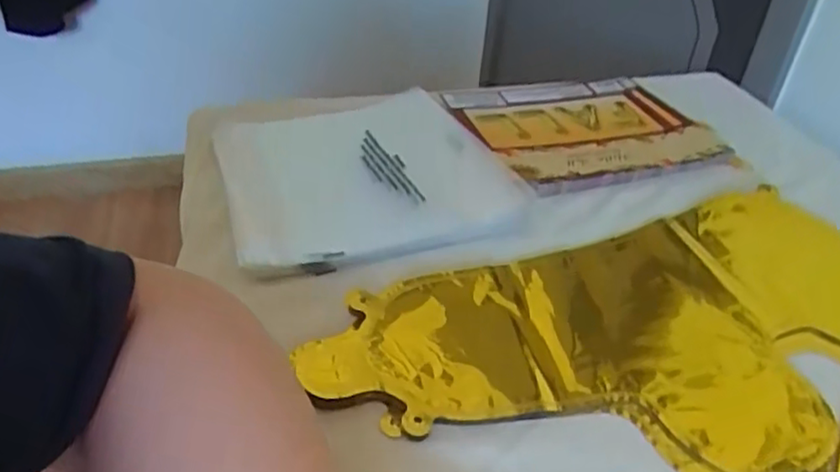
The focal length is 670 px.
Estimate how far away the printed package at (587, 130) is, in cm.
63.6
